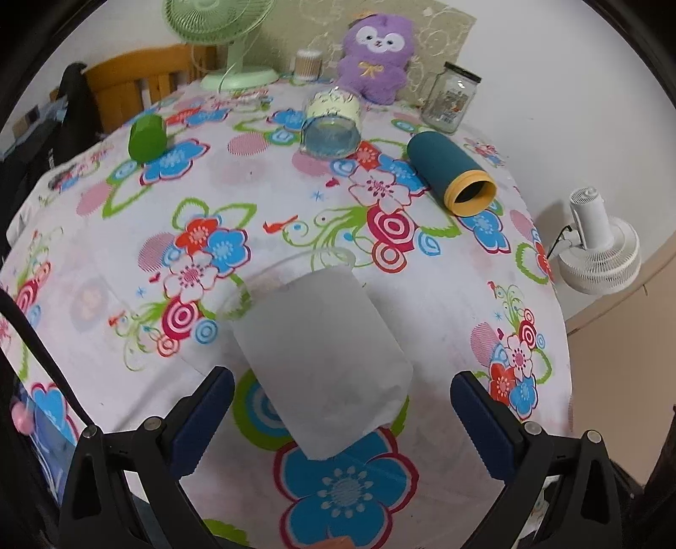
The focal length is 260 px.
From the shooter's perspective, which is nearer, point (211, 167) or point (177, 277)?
point (177, 277)

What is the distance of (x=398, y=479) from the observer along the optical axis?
0.13 metres

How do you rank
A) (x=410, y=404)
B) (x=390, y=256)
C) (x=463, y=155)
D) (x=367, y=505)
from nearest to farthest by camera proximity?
1. (x=367, y=505)
2. (x=410, y=404)
3. (x=390, y=256)
4. (x=463, y=155)

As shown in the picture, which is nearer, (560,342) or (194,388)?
(194,388)

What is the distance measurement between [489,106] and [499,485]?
68.6 cm

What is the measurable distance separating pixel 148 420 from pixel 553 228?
985mm

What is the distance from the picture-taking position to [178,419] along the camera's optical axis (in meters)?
0.07

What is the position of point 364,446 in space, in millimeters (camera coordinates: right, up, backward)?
(14, -89, -134)

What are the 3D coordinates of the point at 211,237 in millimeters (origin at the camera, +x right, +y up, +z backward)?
(-100, 44, -182)

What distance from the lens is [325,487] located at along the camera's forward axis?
0.12 metres

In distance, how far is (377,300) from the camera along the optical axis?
0.18 metres

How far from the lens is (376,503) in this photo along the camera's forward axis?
0.12m

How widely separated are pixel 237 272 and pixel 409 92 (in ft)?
1.84

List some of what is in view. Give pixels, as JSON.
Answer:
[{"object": "wooden chair", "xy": [140, 76]}]

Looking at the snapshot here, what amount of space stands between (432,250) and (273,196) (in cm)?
14.9

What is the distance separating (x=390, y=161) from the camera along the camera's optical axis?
27.7 cm

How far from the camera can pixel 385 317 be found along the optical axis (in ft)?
0.58

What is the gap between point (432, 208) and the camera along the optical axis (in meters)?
0.25
